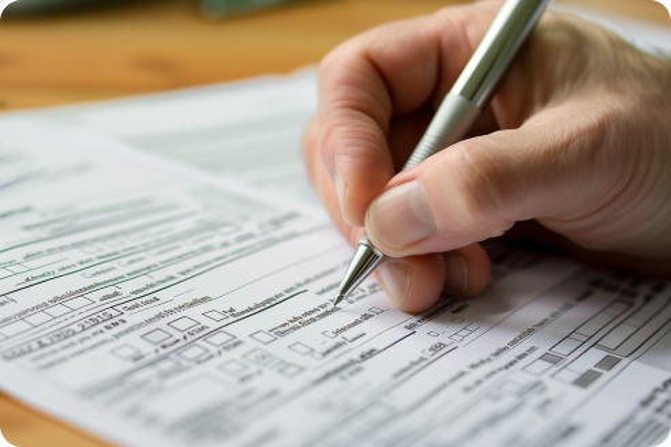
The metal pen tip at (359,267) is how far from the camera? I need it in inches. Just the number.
8.9
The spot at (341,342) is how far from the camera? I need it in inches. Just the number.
8.2
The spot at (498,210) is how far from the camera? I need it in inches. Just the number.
8.2
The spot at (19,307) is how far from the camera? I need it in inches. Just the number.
8.3
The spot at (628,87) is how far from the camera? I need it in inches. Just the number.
9.3
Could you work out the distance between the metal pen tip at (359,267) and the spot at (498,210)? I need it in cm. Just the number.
3.7
